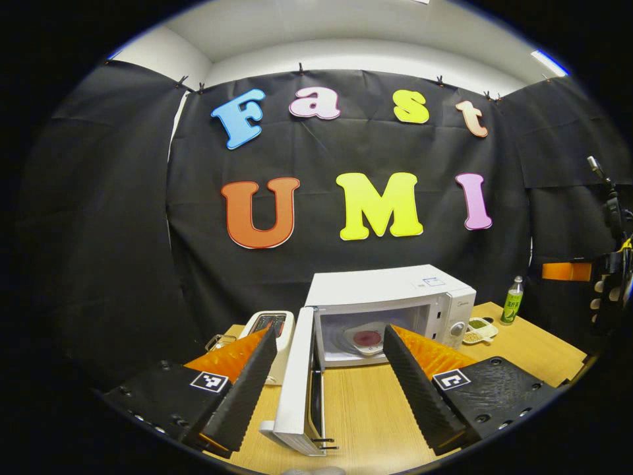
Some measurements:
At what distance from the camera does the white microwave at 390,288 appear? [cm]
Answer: 44.2 centimeters
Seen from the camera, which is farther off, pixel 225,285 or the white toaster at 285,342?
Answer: Pixel 225,285
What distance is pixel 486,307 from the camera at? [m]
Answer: 0.590 meters
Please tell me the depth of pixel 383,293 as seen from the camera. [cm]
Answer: 42.0 centimeters
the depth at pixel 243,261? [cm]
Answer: 73.1 centimeters
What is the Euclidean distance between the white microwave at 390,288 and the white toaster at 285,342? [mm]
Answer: 268 millimeters
